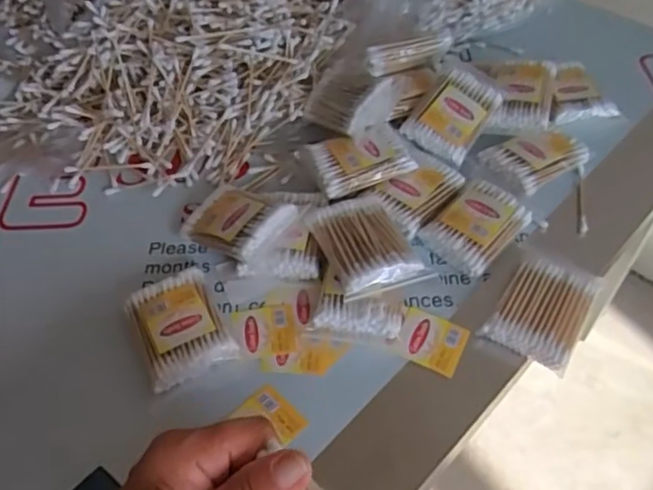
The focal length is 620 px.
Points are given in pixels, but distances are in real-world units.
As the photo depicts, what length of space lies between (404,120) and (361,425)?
0.830ft

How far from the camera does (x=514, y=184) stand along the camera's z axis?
49.2 cm

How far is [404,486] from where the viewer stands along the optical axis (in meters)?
0.352

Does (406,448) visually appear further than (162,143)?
No

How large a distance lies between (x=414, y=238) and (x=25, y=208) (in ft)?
1.031

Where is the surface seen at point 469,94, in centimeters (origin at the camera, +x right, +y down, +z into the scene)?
(11.7, -12.3, 50.5)

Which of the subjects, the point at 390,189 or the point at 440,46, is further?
the point at 440,46

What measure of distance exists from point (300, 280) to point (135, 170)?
7.21 inches

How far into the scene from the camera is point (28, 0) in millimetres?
633

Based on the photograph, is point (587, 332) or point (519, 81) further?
point (587, 332)

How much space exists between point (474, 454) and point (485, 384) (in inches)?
18.77

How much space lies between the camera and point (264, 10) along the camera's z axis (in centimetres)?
54.8

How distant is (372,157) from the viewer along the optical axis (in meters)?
0.476

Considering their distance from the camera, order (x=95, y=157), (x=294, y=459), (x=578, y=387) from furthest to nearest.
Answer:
(x=578, y=387), (x=95, y=157), (x=294, y=459)

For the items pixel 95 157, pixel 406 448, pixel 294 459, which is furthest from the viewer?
pixel 95 157

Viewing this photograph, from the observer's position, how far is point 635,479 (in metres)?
0.801

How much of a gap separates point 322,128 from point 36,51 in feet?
1.058

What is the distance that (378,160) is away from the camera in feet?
1.558

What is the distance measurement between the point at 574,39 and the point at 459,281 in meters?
0.483

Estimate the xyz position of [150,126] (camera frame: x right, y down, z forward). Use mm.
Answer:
(-151, -101, 529)

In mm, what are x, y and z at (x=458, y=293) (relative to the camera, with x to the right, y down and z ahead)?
(94, 34, 442)

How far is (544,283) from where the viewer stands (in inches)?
16.70

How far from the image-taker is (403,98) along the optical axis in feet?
1.696
